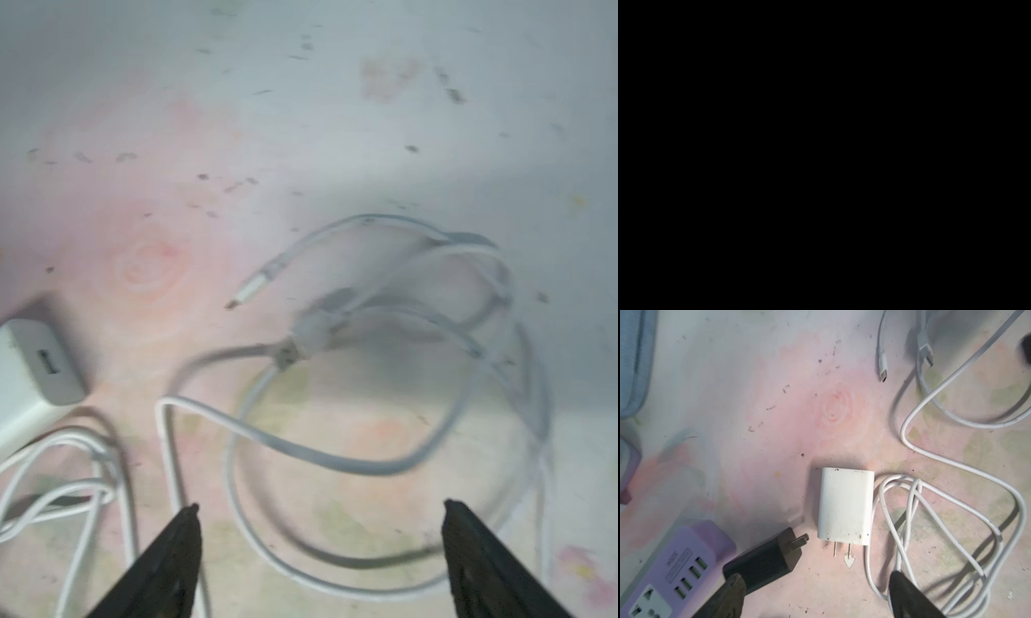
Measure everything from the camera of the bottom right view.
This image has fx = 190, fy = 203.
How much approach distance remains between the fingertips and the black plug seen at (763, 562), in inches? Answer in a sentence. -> Depth-wise, along the approach, the black plug seen at (763, 562) lies in front of the fingers by 1.5 inches.
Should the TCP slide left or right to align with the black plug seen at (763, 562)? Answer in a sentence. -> In this image, the black plug seen at (763, 562) sits on the gripper's left.
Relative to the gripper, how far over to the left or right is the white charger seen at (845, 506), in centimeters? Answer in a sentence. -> The left/right displacement of the white charger seen at (845, 506) relative to the tool tip is 2.4 centimeters to the right.
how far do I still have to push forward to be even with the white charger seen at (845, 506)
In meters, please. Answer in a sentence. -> Measured along the approach axis, the fingertips are short of the white charger seen at (845, 506) by 0.065 meters.
